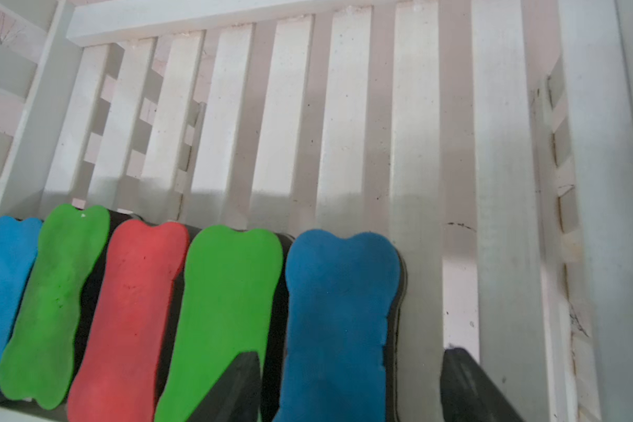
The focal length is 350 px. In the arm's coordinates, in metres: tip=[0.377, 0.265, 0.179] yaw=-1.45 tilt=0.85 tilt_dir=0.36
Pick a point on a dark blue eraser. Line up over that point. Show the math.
Dark blue eraser: at (340, 296)
Going straight down, the gripper lands at: (356, 364)
Error right in the image ≈ -0.005 m
Error up in the image ≈ 0.018 m
Image right, in the arm's axes = (cos(yaw), sin(yaw)) = (cos(-1.45), sin(-1.45)) = (0.121, -0.993)
Image up, in the arm's axes = (-sin(yaw), cos(yaw)) = (0.993, 0.121)
Move = error right * image right + error up * image up = -0.005 * (0.121, -0.993) + 0.018 * (0.993, 0.121) = (0.017, 0.007) m
New position = tip + move = (0.377, 0.265) + (0.017, 0.007) = (0.394, 0.272) m
Distance to move = sqrt(0.017^2 + 0.007^2) = 0.018 m
Lined up before moving (within 0.02 m)? 0.018 < 0.02, so yes
